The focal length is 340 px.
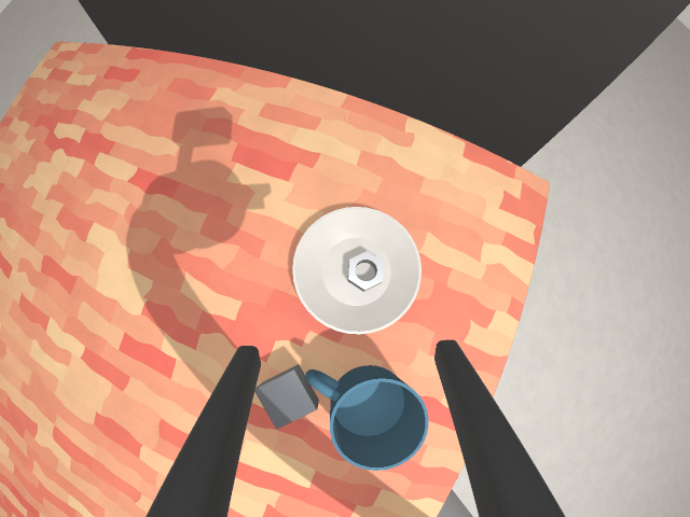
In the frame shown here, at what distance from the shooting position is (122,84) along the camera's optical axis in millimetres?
451

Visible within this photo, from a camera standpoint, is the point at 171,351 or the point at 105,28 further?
the point at 105,28

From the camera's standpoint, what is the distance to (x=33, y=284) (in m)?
0.380

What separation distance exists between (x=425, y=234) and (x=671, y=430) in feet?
6.646

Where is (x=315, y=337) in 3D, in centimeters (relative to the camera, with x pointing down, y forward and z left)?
(9.2, 38.6, 3.4)

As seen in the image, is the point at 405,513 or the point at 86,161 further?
the point at 86,161

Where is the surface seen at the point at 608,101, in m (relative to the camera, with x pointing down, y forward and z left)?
(-0.908, 1.410, -1.526)

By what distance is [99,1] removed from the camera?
481 mm

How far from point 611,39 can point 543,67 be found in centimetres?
11.5

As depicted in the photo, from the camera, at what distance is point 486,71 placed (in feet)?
1.409

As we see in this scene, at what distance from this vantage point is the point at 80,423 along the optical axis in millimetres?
346

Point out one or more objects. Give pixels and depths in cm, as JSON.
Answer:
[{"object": "nut", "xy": [370, 261], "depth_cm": 38.5}, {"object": "mug", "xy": [373, 416], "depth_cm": 36.6}, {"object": "plate", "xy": [331, 269], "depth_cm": 39.8}, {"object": "cube", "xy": [287, 396], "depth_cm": 32.6}]

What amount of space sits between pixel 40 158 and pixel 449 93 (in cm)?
73.6

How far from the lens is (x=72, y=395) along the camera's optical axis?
35.3 cm

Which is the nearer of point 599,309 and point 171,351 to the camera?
point 171,351

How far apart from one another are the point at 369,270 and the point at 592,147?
163.5cm

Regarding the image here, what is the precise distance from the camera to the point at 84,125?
0.434 metres

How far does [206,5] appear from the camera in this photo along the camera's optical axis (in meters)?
0.473
